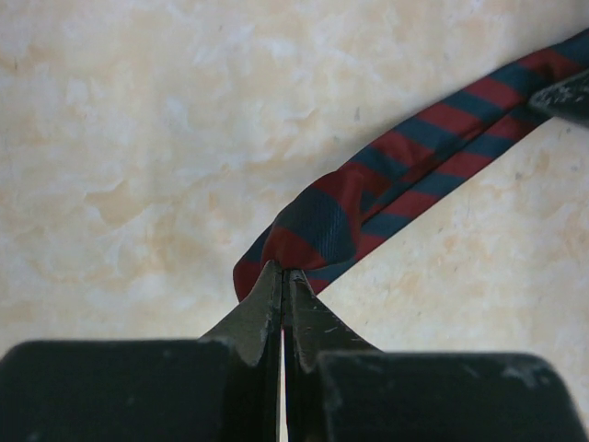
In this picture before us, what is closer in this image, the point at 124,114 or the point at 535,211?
the point at 124,114

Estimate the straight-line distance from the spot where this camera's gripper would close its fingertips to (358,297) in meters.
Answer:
0.181

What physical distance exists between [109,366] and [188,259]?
26.1 centimetres

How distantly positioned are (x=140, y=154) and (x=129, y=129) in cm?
1.8

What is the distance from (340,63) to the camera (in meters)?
0.303

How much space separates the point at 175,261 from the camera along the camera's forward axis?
0.283 metres

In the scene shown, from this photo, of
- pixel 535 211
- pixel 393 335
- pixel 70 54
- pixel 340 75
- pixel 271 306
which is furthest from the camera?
pixel 535 211

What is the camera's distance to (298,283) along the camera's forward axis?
0.122 metres

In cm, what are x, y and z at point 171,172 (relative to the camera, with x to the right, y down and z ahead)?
(-8.7, -3.4, 27.9)

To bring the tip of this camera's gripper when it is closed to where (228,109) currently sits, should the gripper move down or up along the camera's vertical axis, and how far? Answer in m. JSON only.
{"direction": "up", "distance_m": 0.100}

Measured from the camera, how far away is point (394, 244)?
321 mm

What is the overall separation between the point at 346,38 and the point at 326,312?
26.3 cm

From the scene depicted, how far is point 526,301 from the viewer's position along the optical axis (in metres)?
0.353

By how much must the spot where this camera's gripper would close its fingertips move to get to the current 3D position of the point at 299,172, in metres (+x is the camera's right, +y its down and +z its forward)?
(0.008, -0.056, 0.151)

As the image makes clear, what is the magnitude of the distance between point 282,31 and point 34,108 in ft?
0.588

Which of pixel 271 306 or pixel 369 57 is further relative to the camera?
pixel 369 57

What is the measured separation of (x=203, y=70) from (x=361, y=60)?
0.393 feet

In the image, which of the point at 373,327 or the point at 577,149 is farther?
the point at 577,149

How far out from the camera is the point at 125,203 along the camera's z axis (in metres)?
0.273

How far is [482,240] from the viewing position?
0.339 m

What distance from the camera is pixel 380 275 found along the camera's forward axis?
320mm

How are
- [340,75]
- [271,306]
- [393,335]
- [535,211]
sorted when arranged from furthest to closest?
[535,211], [393,335], [340,75], [271,306]

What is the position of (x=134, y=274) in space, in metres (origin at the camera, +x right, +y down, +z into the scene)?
(-0.113, 0.038, 0.277)

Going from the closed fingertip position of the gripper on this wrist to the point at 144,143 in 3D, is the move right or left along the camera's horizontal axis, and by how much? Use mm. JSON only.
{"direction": "left", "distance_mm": 101}

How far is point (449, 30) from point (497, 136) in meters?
0.094

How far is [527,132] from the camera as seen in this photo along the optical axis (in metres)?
0.339

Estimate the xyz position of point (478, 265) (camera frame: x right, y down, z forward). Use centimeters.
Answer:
(15.5, 3.8, 34.0)
